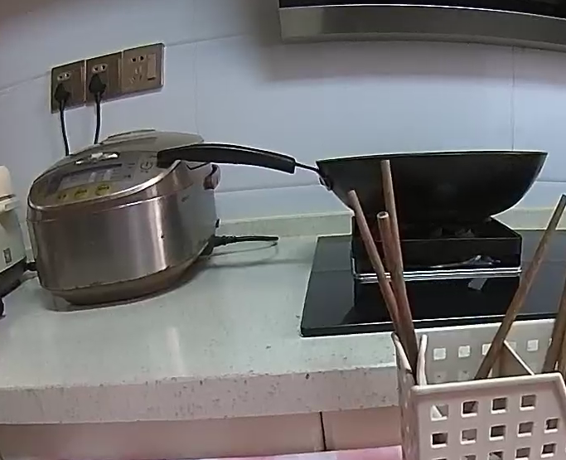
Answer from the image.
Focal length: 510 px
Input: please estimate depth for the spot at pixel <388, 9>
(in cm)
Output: 80.4 cm
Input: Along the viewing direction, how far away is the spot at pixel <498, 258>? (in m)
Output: 0.587 m
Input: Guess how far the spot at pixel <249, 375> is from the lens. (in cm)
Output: 40.3 cm
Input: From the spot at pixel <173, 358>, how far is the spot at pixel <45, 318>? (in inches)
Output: 11.7 in
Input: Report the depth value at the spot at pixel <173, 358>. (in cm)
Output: 45.4 cm
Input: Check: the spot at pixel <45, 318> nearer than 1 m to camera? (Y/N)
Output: Y
